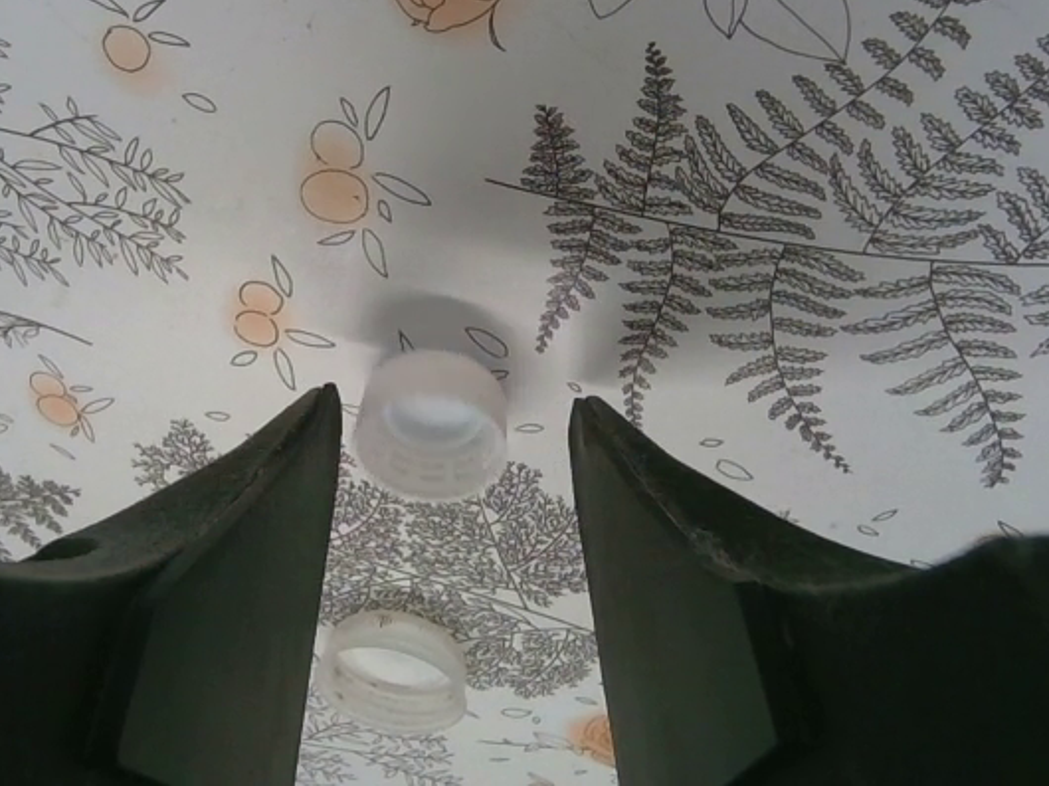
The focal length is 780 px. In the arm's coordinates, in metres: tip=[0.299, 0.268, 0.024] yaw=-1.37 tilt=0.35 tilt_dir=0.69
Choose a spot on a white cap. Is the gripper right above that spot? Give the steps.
White cap: pixel (426, 416)
Where the gripper would land: (460, 387)
Error right in the image ≈ -0.006 m
Error up in the image ≈ -0.006 m
Image right, in the arm's axes = (cos(yaw), sin(yaw)) = (cos(-1.37), sin(-1.37)) = (0.199, -0.980)
Image up, in the arm's axes = (-sin(yaw), cos(yaw)) = (0.980, 0.199)
Move = error right * image right + error up * image up = -0.006 * (0.199, -0.980) + (-0.006) * (0.980, 0.199) = (-0.007, 0.005) m
New position = tip + move = (0.299, 0.268) + (-0.007, 0.005) = (0.292, 0.273) m
Distance to move = sqrt((-0.007)^2 + 0.005^2) = 0.009 m
Lined up (within 0.02 m)? 0.009 < 0.02, so yes
